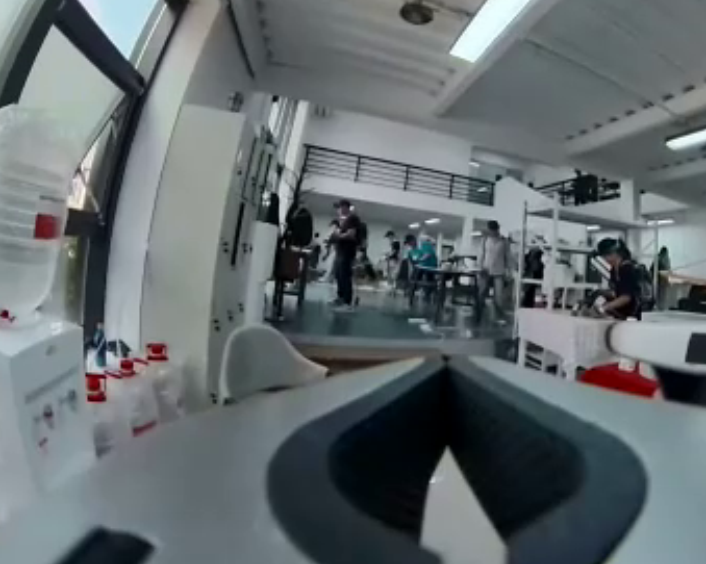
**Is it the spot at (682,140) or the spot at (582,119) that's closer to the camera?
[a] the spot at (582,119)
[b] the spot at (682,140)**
[b] the spot at (682,140)

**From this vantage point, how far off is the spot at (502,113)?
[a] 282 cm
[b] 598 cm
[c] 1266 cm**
[a] 282 cm

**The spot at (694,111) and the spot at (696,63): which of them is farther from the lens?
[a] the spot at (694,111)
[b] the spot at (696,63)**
[a] the spot at (694,111)

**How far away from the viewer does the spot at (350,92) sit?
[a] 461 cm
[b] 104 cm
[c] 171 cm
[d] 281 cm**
[d] 281 cm

